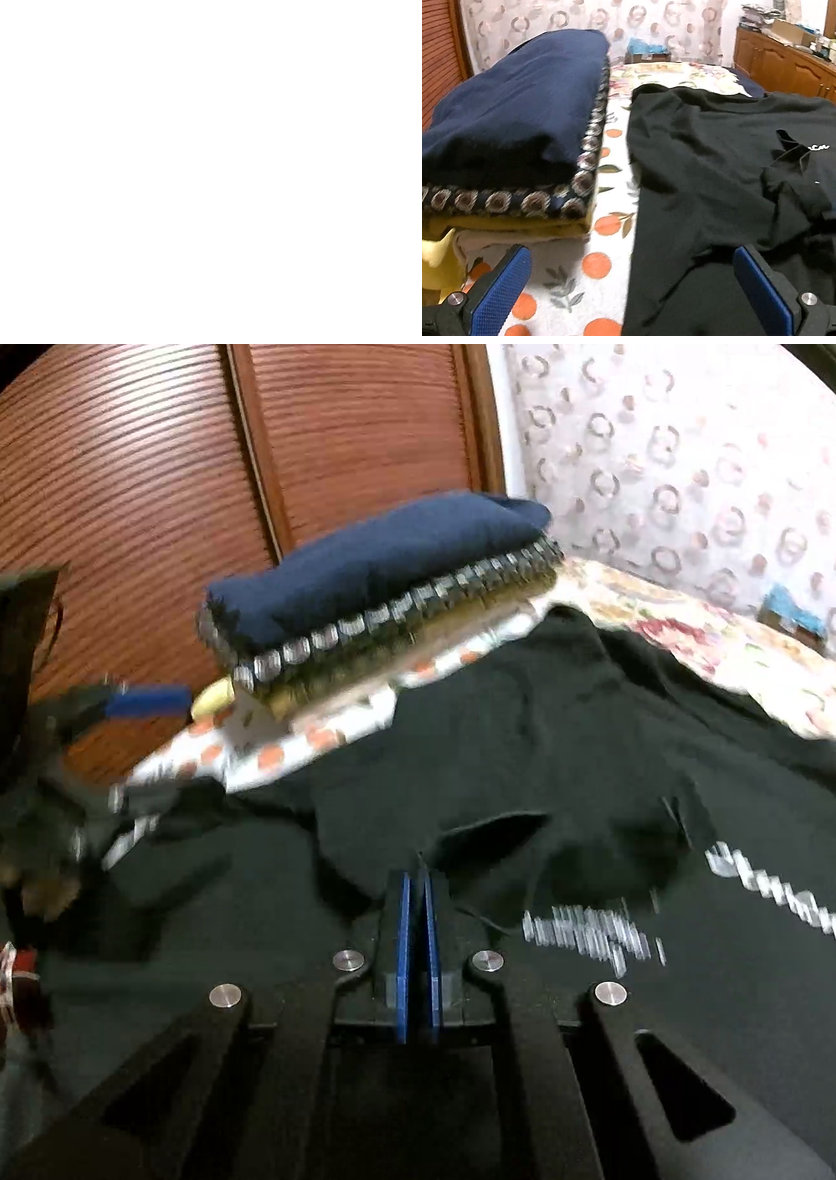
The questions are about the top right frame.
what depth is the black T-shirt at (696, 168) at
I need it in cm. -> 21.8
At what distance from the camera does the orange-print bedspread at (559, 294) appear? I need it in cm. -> 14.1
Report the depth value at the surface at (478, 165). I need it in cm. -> 12.1
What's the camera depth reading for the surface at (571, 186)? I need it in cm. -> 13.3
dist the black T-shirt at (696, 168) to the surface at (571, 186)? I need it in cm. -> 12.7
